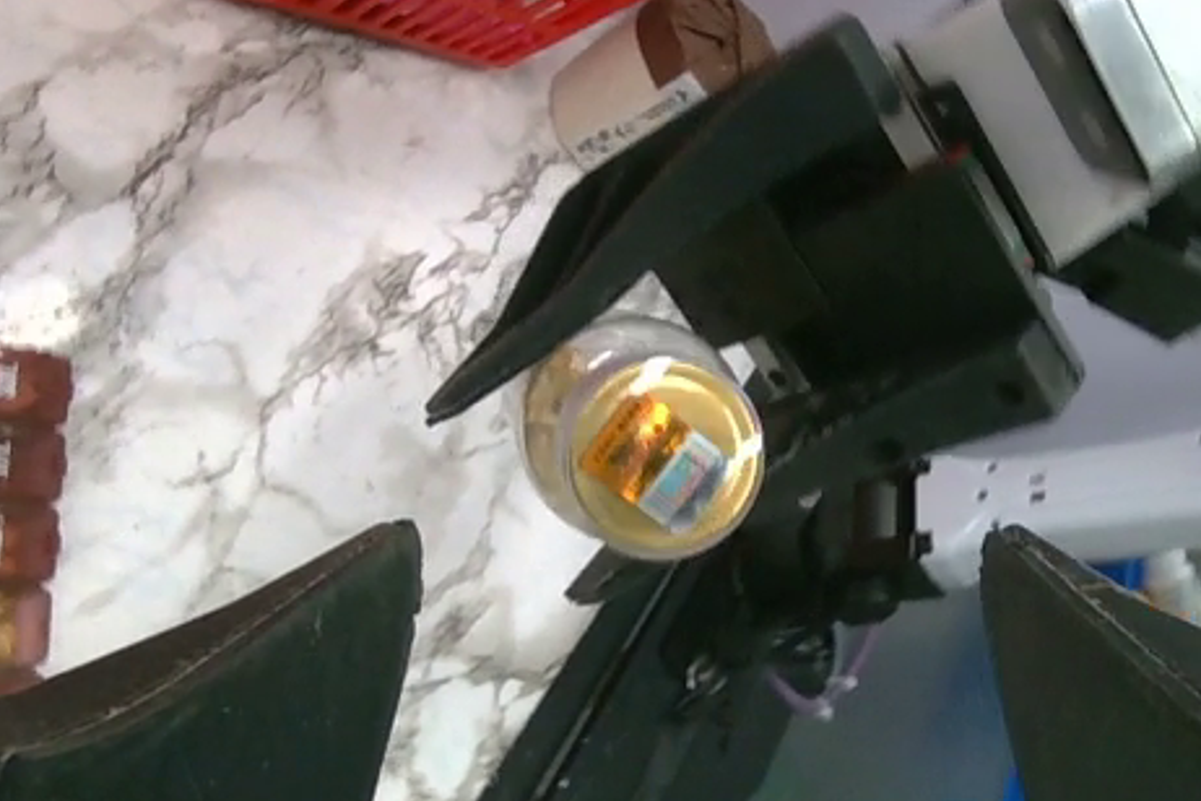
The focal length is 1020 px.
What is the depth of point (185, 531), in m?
0.410
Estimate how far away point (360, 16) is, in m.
0.525
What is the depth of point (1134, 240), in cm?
29.8
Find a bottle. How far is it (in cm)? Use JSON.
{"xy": [638, 427], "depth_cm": 19.1}
